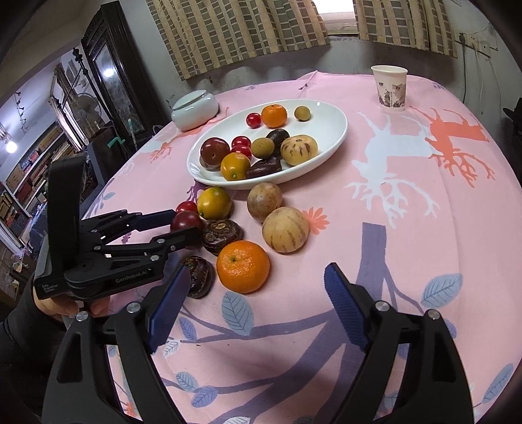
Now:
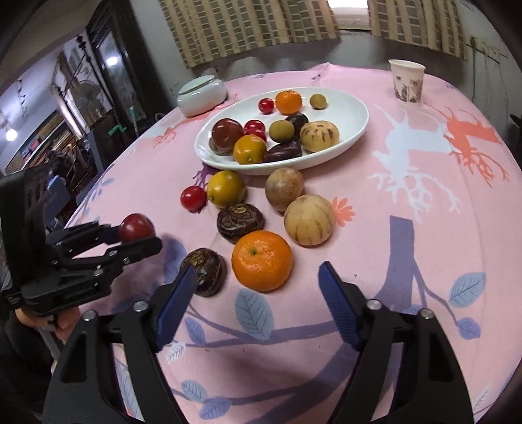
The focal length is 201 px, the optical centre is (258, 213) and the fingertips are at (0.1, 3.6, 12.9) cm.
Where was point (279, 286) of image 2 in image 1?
[257, 288]
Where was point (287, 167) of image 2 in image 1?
[267, 183]
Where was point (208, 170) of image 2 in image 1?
[199, 186]
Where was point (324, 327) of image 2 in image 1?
[298, 324]
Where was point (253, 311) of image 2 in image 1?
[237, 311]
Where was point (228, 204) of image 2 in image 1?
[212, 220]
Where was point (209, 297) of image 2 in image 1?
[199, 299]
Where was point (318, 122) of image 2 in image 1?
[298, 137]
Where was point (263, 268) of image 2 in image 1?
[241, 273]
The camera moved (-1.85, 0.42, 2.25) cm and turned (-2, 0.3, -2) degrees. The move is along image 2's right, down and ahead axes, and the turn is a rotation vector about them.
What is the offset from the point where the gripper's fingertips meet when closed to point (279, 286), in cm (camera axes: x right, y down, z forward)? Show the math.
Match in image 1: (257, 288)
Lens distortion: small
With the camera's turn undone = (257, 288) rotated by (2, -0.3, 2) degrees = (254, 280)
Parallax in x = 254 - 279 = -25 px
Pixels from centre = 254 - 258 = -4 px
Depth = (focal length * move right - pixels from centre * move ahead) / parallax = (201 * (-1.85) - (-4) * 2.25) / (-25) = (-371.85 - (-9)) / (-25) = -362.85 / (-25) = 14.5 cm
Right of the camera ≈ 1.6 cm
Down from the camera ≈ 5.6 cm
From the fingertips = (right, down, depth) - fingertips = (1.6, 5.6, 14.5) - (0.1, 3.6, 12.9) = (1.5, 2.0, 1.6) cm
Between the fingers? no
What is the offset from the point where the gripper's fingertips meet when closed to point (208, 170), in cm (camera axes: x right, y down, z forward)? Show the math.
Match in image 1: (199, 186)
Lens distortion: small
With the camera's turn undone = (199, 186) rotated by (2, -0.3, 2) degrees = (199, 177)
Parallax in x = 199 - 208 = -9 px, too small to triangulate
Depth by eye ≈ 25.6 cm
Right of the camera ≈ -6.6 cm
Down from the camera ≈ -5.6 cm
From the fingertips = (right, down, depth) - fingertips = (-6.6, -5.6, 25.6) - (0.1, 3.6, 12.9) = (-6.7, -9.2, 12.7) cm
Between the fingers? no
